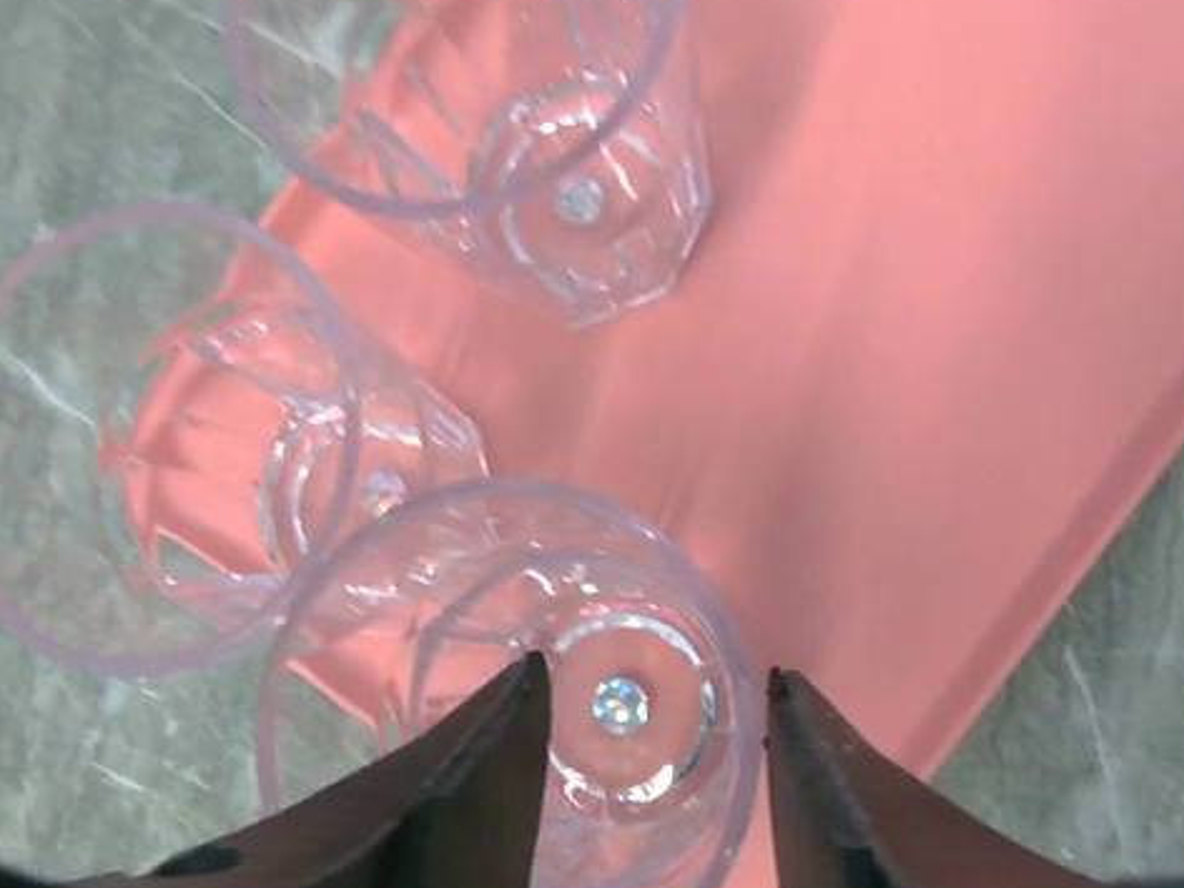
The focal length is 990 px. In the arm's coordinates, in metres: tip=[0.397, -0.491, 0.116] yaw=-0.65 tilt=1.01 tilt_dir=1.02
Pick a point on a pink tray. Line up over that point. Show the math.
Pink tray: pixel (1032, 194)
Where the gripper would land: (733, 689)
Gap right in the picture: about 0.073 m
Gap up in the picture: about 0.119 m
Picture right, in the arm's axes = (cos(yaw), sin(yaw)) = (cos(-0.65), sin(-0.65)) = (0.796, -0.605)
Picture up, in the arm's axes = (-sin(yaw), cos(yaw)) = (0.605, 0.796)
Move = gap right * picture right + gap up * picture up = 0.073 * (0.796, -0.605) + 0.119 * (0.605, 0.796) = (0.130, 0.051) m
Target = tip + move = (0.397, -0.491) + (0.130, 0.051) = (0.527, -0.440) m
Length of the move = sqrt(0.130^2 + 0.051^2) = 0.140 m
Lined up already (within 0.02 m)? 0.140 >= 0.02, so no
